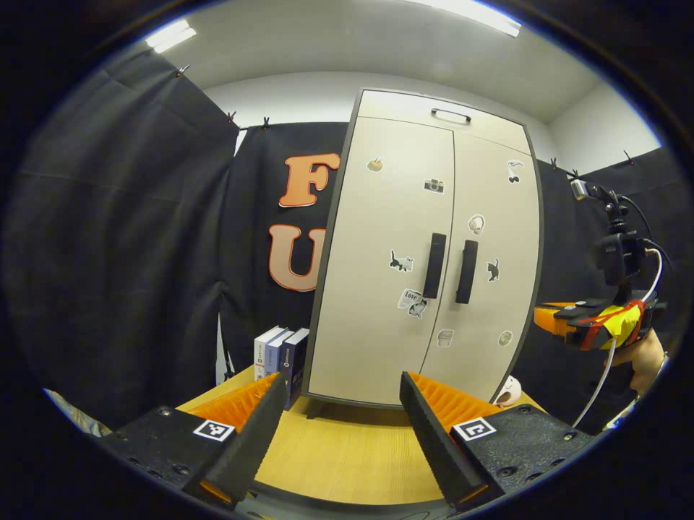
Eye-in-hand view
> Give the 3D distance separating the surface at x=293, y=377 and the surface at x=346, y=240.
0.450 meters
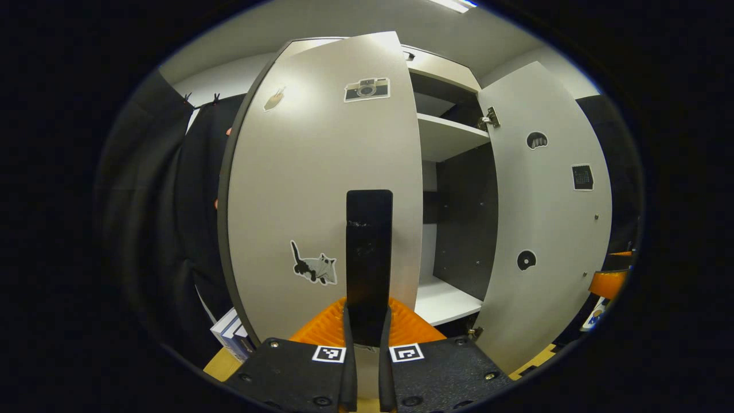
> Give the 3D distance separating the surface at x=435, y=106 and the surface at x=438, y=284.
0.634 meters
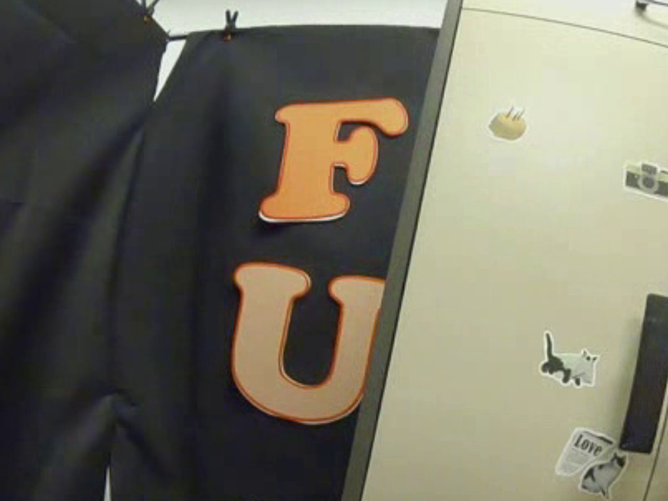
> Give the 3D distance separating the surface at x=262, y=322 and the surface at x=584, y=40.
0.779 meters
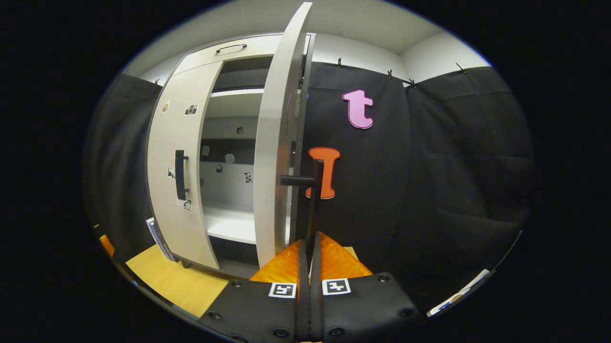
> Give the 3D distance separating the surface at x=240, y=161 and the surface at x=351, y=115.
0.366 meters
